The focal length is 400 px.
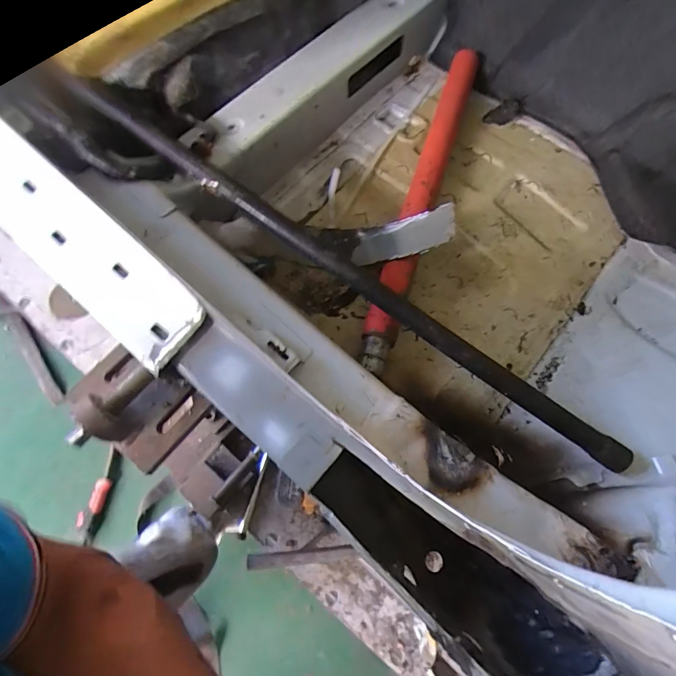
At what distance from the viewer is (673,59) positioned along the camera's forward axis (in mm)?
513

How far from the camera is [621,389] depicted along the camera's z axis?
1.531 feet

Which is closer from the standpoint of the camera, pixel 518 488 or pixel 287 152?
pixel 518 488

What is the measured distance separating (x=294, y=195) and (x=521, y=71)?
43.3cm

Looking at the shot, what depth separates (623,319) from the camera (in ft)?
1.672

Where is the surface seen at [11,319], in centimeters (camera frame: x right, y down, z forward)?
(-134.6, -7.5, 163.3)

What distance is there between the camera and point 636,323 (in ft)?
1.659

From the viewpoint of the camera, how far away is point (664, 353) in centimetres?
48.5

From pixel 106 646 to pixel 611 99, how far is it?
856mm

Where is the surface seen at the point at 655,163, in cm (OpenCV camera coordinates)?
(43.2, -23.7, 53.8)

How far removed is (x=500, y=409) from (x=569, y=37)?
0.579 metres

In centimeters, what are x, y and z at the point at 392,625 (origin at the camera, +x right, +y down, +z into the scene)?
(9.7, 51.2, 70.3)

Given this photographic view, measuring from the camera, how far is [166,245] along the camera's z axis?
424 millimetres

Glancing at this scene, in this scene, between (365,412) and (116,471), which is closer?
(365,412)

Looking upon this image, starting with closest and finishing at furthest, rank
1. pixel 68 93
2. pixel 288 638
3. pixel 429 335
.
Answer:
pixel 429 335, pixel 68 93, pixel 288 638

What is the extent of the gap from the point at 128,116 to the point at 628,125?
0.668m

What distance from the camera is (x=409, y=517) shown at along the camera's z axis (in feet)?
1.466

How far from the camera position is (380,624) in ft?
2.311

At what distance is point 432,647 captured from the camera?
0.434 metres

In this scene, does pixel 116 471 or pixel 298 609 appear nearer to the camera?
pixel 298 609

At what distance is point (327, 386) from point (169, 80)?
476mm

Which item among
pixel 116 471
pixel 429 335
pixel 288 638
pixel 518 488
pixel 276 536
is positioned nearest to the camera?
pixel 518 488

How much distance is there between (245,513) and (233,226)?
554mm
